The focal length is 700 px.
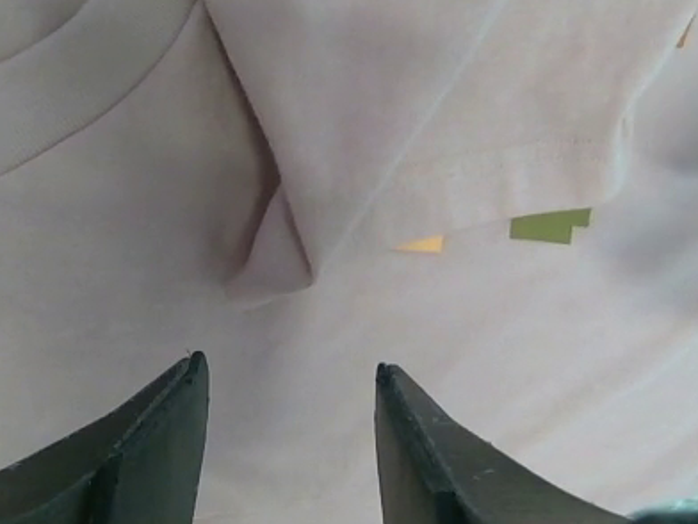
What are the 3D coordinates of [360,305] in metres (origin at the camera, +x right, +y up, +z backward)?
(0.004, -0.015, -0.231)

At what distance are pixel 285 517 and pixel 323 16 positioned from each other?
17.0 centimetres

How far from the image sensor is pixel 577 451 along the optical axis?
320 millimetres

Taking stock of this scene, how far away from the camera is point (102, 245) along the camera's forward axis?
0.597 ft

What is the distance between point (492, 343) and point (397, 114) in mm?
101

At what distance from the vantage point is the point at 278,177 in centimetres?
20.0

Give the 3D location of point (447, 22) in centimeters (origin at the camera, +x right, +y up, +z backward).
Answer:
(2.9, 7.0, -20.8)

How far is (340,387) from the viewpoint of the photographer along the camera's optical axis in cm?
23.9

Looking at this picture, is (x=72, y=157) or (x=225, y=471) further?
(x=225, y=471)

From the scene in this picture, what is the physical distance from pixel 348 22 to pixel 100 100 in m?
0.070

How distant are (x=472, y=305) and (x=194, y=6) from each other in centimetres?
14.0

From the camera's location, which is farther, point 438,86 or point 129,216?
point 438,86

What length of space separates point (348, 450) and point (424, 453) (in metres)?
0.164

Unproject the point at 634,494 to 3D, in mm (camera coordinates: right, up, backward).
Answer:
(147, -120, -359)

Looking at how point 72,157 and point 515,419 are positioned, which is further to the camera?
point 515,419

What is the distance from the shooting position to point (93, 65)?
16.5cm

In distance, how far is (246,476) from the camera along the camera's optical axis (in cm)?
23.3

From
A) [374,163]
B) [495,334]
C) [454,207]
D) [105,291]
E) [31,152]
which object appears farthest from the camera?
[495,334]

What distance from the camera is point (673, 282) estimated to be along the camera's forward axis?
306mm

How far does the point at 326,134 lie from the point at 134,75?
0.186 feet

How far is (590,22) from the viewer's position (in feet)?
0.752

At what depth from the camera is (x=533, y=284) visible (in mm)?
265

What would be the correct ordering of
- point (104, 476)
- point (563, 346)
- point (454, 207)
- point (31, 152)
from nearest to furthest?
1. point (104, 476)
2. point (31, 152)
3. point (454, 207)
4. point (563, 346)
